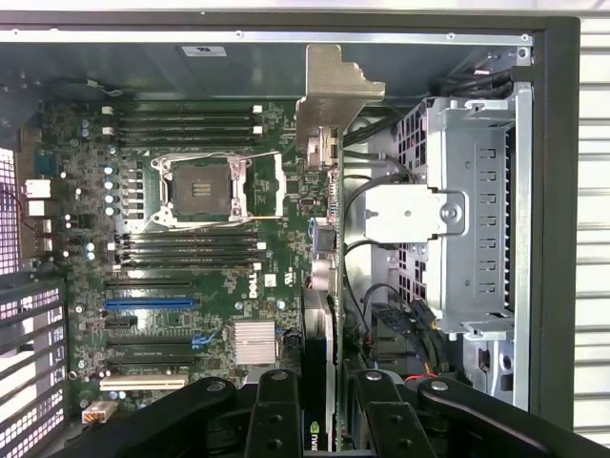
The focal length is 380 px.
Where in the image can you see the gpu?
319,323

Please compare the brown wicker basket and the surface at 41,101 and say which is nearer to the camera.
Not in the image

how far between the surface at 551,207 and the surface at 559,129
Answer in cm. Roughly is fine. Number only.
5

